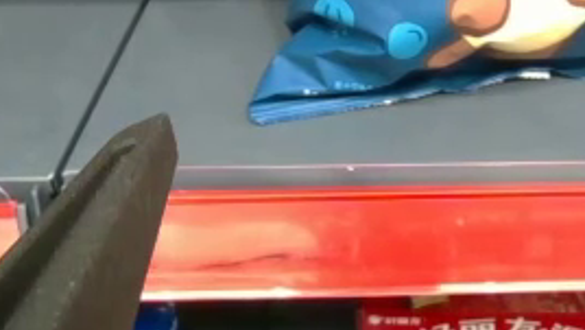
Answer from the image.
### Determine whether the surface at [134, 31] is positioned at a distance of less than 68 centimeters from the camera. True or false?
True

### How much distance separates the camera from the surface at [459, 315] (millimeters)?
568 millimeters

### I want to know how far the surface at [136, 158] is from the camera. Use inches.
4.4 inches

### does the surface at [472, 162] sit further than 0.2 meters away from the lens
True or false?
True

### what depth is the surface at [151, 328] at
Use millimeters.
573 millimeters

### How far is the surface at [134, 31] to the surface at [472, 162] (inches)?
7.0 inches

